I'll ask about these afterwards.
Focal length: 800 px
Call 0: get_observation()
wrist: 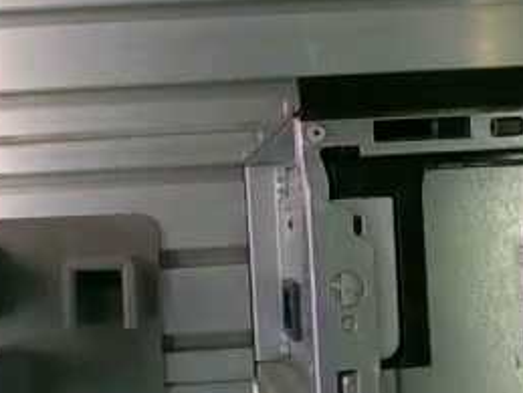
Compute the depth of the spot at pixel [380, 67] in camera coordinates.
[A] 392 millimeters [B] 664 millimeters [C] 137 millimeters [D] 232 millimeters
A

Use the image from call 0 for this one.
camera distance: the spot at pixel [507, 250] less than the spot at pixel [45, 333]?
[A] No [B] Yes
B

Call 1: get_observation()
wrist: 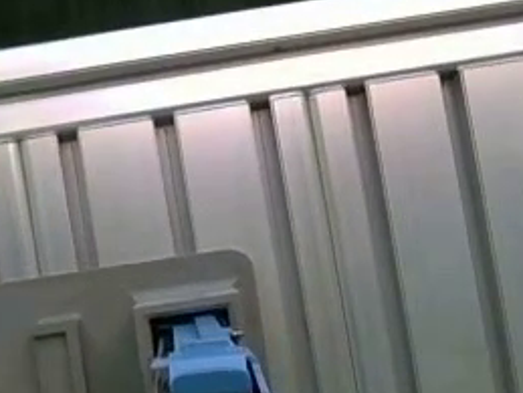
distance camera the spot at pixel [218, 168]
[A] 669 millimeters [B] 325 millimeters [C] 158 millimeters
B

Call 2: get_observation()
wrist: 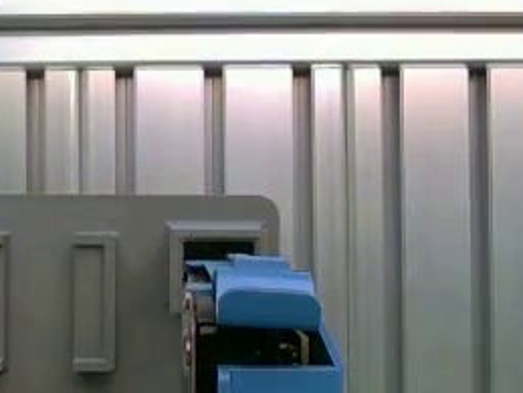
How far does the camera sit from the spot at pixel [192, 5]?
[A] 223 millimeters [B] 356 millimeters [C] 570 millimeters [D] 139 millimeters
B

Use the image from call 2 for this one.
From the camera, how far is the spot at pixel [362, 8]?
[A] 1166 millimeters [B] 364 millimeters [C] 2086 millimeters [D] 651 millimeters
B

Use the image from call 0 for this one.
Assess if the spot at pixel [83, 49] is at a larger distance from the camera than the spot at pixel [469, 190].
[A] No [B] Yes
B

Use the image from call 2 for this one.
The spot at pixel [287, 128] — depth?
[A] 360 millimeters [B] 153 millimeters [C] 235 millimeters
A

